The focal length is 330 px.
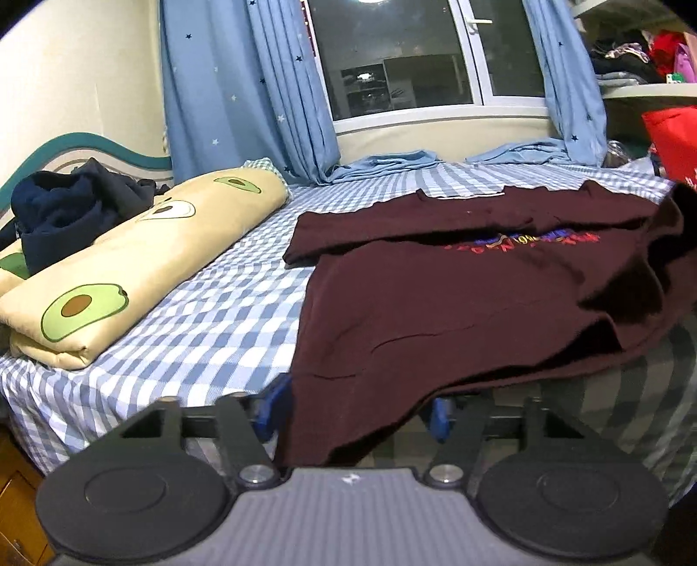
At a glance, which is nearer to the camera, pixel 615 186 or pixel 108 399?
pixel 108 399

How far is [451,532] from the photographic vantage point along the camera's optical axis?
4.3cm

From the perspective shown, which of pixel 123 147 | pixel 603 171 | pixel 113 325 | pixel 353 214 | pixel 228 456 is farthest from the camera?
pixel 123 147

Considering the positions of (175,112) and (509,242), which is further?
(175,112)

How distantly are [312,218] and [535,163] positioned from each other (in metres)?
1.108

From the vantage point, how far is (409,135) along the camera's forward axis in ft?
4.703

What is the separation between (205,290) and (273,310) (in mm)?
172

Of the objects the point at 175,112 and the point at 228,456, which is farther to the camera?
the point at 175,112

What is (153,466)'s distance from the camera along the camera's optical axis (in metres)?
0.054

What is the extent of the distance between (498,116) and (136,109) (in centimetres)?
187.0

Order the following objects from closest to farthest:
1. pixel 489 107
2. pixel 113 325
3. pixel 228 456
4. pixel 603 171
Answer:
pixel 228 456
pixel 113 325
pixel 603 171
pixel 489 107

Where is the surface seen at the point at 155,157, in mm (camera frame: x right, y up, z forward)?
(-1044, 765, 1354)

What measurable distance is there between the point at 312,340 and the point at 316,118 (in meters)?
1.364

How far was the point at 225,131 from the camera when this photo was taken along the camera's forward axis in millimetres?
1437

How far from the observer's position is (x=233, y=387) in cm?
21.9

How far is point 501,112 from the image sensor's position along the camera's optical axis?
1.302m

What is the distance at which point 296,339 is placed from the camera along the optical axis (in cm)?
24.4

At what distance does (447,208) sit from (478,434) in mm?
561

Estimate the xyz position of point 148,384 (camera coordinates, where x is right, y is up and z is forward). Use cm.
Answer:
(-17.7, -7.2, 23.5)

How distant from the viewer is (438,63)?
4.357 feet

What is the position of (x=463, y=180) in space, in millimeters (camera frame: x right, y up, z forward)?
(344, 376, 909)

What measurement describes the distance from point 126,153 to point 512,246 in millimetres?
1640

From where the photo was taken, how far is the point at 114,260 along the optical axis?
1.286ft
